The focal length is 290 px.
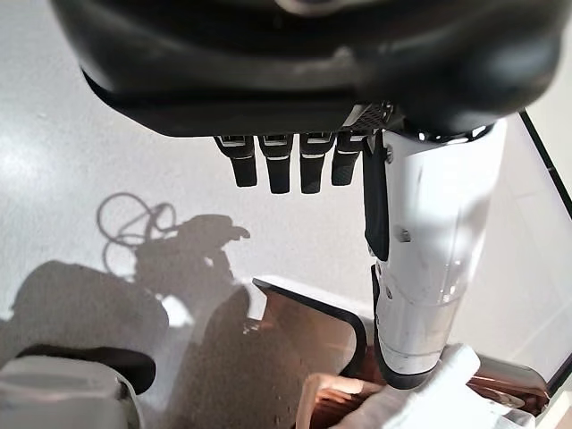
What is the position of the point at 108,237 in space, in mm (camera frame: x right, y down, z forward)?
(-297, 46, 467)

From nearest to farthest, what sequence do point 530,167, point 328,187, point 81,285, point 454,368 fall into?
point 454,368
point 81,285
point 328,187
point 530,167

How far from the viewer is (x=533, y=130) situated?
119.3 centimetres

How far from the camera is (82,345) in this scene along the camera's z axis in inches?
16.29

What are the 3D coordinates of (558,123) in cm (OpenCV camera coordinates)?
(106.5, -34.1, 114.7)

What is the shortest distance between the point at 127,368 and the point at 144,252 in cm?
17.1

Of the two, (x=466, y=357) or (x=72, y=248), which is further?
(x=72, y=248)

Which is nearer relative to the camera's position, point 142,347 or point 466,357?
point 466,357

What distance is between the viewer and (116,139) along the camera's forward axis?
0.52 meters

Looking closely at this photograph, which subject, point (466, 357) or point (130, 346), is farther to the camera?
point (130, 346)

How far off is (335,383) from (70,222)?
0.46 meters

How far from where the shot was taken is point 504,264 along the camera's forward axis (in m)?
0.88

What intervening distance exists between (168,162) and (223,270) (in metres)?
0.23

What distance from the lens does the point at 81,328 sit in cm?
41.9

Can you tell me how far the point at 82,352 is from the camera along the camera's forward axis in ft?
1.35

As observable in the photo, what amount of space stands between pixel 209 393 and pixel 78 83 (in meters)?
0.58

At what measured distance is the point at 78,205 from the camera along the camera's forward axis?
1.516 ft

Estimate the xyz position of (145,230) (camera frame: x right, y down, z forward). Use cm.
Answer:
(-25.1, 3.6, 49.3)

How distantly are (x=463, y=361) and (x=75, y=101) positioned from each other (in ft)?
2.14

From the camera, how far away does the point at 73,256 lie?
1.446 feet

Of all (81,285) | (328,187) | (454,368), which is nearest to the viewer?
(454,368)

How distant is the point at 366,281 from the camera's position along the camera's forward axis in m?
0.65

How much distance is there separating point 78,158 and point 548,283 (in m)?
1.33
